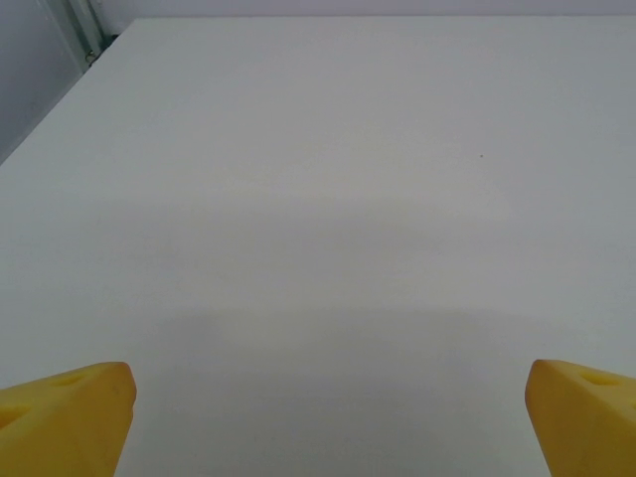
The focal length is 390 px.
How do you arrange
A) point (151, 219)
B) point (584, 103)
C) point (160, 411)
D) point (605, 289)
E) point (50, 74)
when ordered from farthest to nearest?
point (50, 74) → point (584, 103) → point (151, 219) → point (605, 289) → point (160, 411)

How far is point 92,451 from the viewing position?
0.262ft

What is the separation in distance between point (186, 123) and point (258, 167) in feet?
0.257

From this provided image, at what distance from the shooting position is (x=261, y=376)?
0.527 feet

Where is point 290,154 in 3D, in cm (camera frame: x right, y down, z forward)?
(-1.6, -5.6, 25.8)

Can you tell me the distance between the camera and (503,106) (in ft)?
0.961

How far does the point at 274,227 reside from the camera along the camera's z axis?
0.215 m

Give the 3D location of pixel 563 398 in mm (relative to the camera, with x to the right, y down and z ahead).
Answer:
(51, 33, 79)

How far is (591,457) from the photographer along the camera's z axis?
0.072 m

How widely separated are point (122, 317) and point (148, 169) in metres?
0.109

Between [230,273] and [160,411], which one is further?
[230,273]

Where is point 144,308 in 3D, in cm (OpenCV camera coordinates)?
(-8.0, 3.3, 18.3)

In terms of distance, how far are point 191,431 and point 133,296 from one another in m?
0.073

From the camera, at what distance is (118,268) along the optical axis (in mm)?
198

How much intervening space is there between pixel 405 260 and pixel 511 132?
0.471ft

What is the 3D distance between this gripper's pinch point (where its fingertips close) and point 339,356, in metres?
0.075

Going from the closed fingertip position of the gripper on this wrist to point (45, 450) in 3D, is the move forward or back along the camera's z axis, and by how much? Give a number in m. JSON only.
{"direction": "back", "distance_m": 0.026}

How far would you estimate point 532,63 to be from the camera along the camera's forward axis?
1.113 feet

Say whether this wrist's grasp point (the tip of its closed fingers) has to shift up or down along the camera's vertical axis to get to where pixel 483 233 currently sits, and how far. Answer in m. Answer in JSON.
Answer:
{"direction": "up", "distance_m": 0.038}

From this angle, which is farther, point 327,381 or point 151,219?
point 151,219

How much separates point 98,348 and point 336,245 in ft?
0.396

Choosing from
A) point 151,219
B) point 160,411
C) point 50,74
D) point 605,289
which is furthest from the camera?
point 50,74

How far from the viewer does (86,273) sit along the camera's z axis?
0.646ft

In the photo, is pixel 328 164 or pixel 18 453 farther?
pixel 328 164

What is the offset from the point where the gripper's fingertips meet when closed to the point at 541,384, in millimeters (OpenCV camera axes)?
(49, -2, -6)

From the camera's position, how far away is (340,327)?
0.572 feet

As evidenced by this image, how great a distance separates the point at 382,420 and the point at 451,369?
37 millimetres
